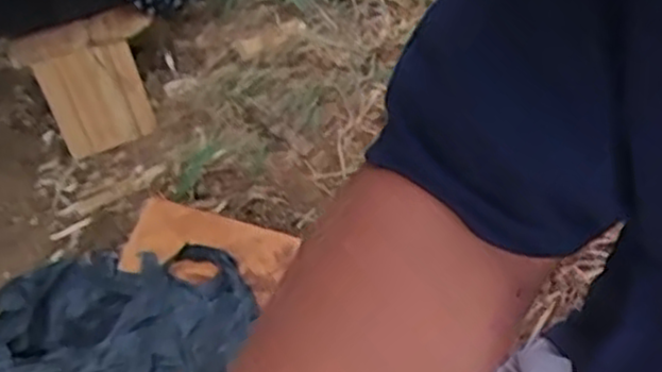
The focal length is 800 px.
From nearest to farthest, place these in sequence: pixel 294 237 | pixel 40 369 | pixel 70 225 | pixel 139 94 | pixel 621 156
pixel 621 156 → pixel 40 369 → pixel 294 237 → pixel 70 225 → pixel 139 94

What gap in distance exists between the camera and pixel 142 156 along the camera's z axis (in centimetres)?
102.0

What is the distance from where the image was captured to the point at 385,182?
1.155ft

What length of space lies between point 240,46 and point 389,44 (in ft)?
0.83

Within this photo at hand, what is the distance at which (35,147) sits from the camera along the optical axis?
1.11 metres

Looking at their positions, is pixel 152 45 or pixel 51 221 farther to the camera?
pixel 152 45

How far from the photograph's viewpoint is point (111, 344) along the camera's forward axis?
71.8cm

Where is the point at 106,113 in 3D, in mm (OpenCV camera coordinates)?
(-292, -95, 1058)

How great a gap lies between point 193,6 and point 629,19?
1.06 m

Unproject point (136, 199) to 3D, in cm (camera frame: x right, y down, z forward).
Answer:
(-22.7, 1.6, 94.3)

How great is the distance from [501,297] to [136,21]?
0.78 metres

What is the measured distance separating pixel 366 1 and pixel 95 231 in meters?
0.45

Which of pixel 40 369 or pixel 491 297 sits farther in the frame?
pixel 40 369

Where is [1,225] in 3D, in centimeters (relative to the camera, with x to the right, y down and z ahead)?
(-38.9, 4.7, 96.1)

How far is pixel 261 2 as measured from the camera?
4.213ft

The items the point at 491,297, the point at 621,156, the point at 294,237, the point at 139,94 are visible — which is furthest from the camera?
the point at 139,94

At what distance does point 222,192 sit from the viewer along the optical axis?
0.90 meters

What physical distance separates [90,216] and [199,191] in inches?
5.39

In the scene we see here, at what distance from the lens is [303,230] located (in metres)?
0.85

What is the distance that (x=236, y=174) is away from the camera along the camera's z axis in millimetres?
920

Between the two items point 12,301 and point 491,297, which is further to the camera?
point 12,301

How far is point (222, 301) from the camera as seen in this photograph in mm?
745

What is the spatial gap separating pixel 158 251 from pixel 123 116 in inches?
13.42
